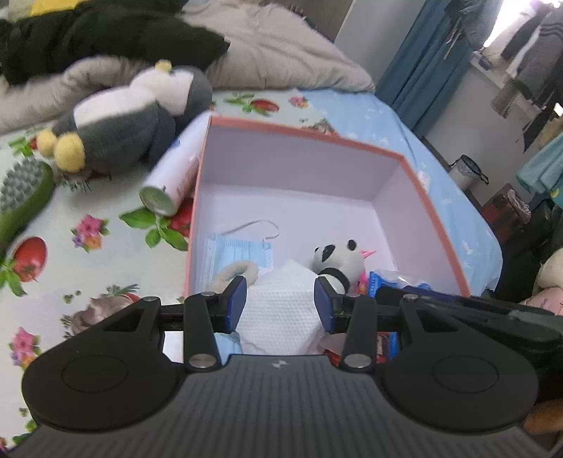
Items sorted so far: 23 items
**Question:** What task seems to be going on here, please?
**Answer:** It looks like assorted items are being put into or taken out of a container on a bed.

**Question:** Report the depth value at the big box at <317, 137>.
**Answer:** Around 34.6 cm.

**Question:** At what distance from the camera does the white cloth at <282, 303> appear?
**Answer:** Approximately 25.2 cm.

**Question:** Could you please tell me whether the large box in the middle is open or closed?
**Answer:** The large box is open at the top.

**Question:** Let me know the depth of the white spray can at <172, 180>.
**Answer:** 30.9 cm.

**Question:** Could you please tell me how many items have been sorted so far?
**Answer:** 23 items

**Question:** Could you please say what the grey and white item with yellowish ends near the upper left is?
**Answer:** It looks like a soft plush toy.

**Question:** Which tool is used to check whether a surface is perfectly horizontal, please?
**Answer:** A spirit level

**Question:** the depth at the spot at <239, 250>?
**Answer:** It's roughly 32.8 cm from the lens.

